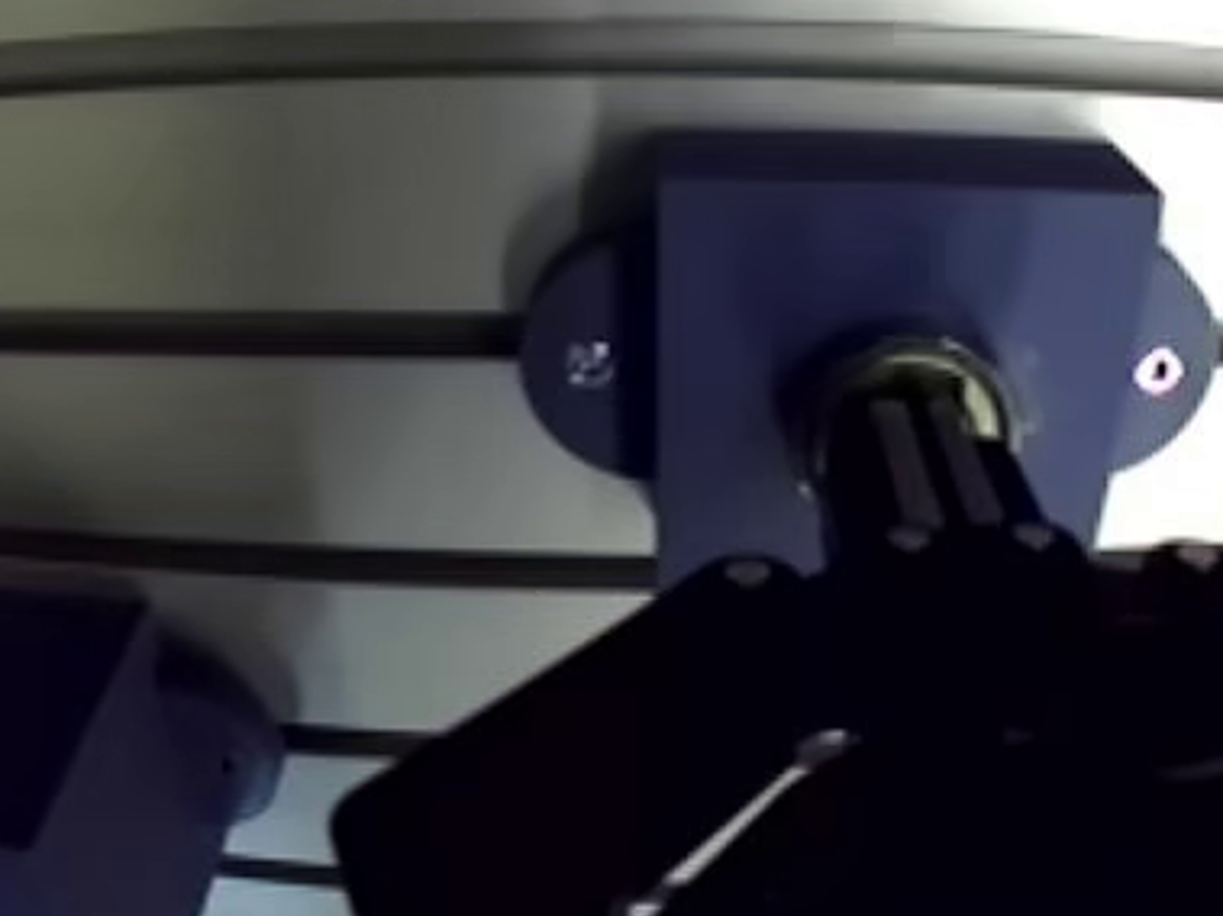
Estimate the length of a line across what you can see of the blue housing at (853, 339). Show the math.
Real size ≈ 11.6 cm
Endpoints: (522, 372), (1206, 305)
Apparent size = √((1206 - 522)² + (372 - 305)²) = 687 px
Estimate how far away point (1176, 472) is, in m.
0.22
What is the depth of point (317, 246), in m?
0.20
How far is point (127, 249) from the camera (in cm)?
20.0
